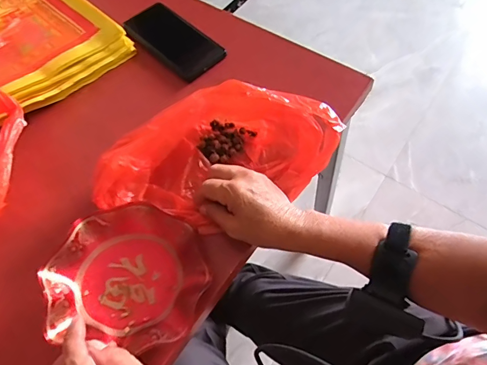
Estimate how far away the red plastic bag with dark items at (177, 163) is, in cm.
42.4
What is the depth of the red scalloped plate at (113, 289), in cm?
35.7
